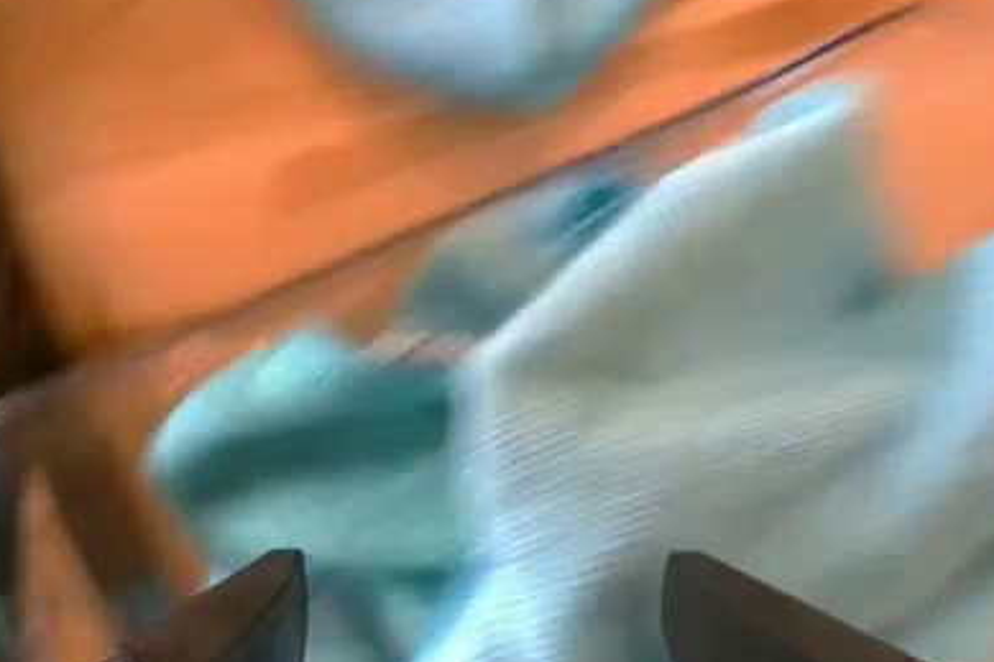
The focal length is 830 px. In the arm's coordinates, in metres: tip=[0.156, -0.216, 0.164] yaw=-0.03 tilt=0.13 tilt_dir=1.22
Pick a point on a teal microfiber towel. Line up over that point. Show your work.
Teal microfiber towel: at (497, 42)
Where the gripper would land: (446, 440)
Offset right in the picture ≈ 0.019 m
Offset up in the picture ≈ 0.106 m
Picture right, in the arm's axes = (cos(yaw), sin(yaw)) = (cos(-0.03), sin(-0.03)) = (1.000, -0.030)
Picture up, in the arm's axes = (-sin(yaw), cos(yaw)) = (0.030, 1.000)
Move = offset right × picture right + offset up × picture up = 0.019 × (1.000, -0.030) + 0.106 × (0.030, 1.000) = (0.022, 0.105) m
Goal = tip + move = (0.156, -0.216) + (0.022, 0.105) = (0.178, -0.111) m
Length of the move = √(0.022² + 0.105²) = 0.107 m
Lined up already (within 0.02 m)? 0.107 ≥ 0.02, so no
